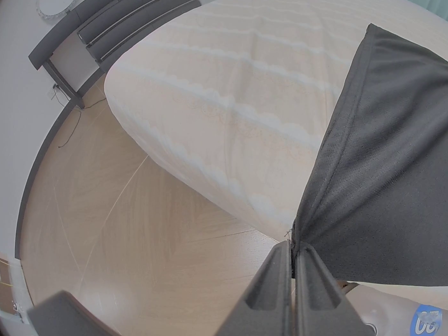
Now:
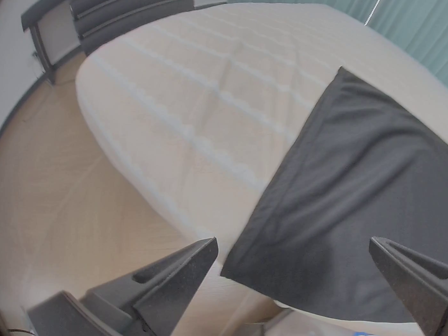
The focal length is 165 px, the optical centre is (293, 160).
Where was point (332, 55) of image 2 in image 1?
[357, 17]
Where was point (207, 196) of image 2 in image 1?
[257, 160]
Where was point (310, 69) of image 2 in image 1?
[339, 30]
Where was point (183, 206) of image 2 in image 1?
[233, 175]
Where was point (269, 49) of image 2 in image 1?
[291, 19]
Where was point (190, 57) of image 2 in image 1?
[214, 40]
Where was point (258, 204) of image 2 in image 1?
[315, 161]
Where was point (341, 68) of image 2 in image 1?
[371, 25]
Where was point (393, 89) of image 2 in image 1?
[427, 43]
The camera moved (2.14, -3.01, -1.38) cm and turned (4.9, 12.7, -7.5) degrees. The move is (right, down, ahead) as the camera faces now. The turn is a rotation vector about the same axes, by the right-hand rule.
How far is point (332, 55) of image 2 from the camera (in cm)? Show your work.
Same point in image 1: (357, 17)
Lens distortion: too large to triangulate
Estimated depth ≈ 38.6 cm
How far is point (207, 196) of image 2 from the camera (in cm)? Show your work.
Same point in image 1: (257, 160)
Lens distortion: too large to triangulate
Estimated depth ≈ 15.3 cm
